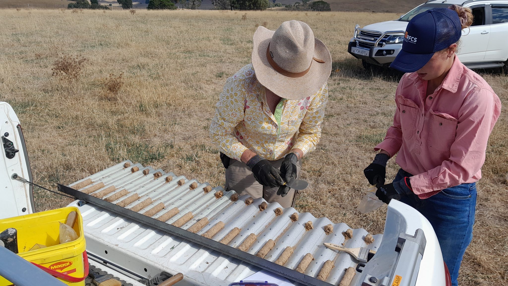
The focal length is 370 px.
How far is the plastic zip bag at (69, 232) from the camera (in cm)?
182.5
